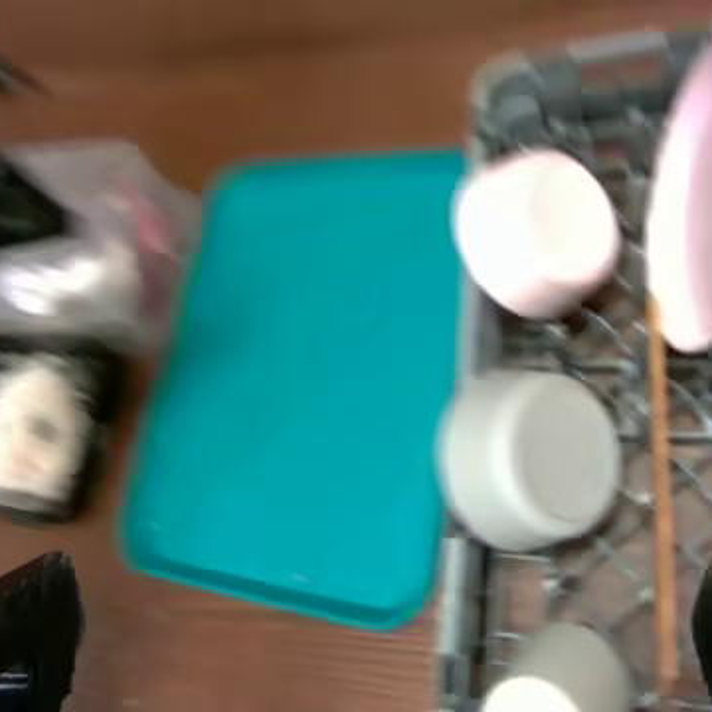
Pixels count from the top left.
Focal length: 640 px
* **the teal tray z distance from camera (centimeters):** 55.8
* **breadth of the small white cup located at 531,445 (centimeters):** 11.2
* **the small white cup located at 531,445 depth from viewpoint (centimeters):** 37.6
